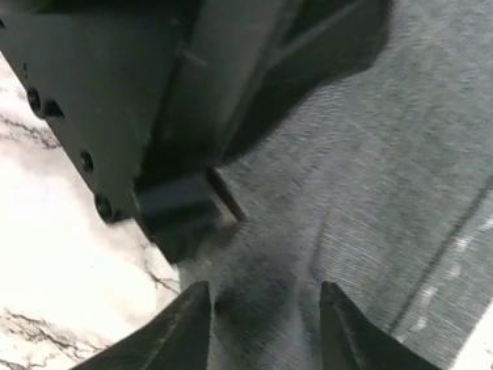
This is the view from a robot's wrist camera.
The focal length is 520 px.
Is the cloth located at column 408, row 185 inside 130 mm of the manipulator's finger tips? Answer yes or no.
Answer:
yes
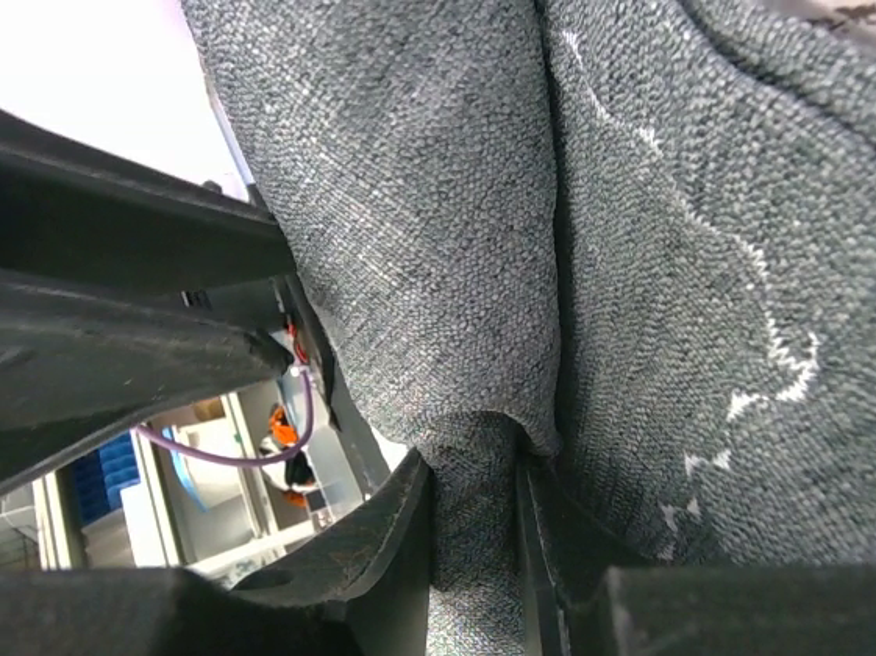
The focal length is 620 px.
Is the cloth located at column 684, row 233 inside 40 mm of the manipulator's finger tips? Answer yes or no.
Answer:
no
